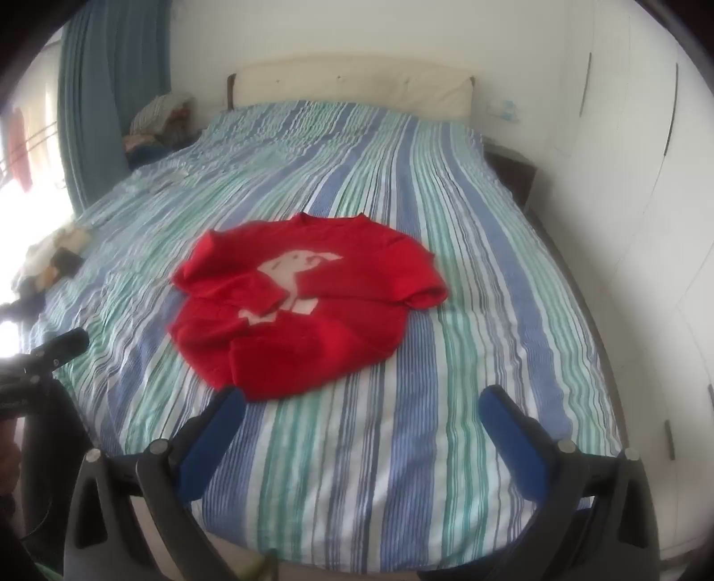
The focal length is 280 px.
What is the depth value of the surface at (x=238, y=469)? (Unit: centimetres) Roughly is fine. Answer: Approx. 25 centimetres
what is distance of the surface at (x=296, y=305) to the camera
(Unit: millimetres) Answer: Approx. 410 millimetres
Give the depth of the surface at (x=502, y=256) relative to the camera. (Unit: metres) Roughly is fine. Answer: Approx. 0.50 metres
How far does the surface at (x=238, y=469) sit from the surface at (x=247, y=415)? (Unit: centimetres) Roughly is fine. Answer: Approx. 7 centimetres
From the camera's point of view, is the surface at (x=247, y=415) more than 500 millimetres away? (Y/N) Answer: N
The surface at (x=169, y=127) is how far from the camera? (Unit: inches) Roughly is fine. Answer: Approx. 57 inches
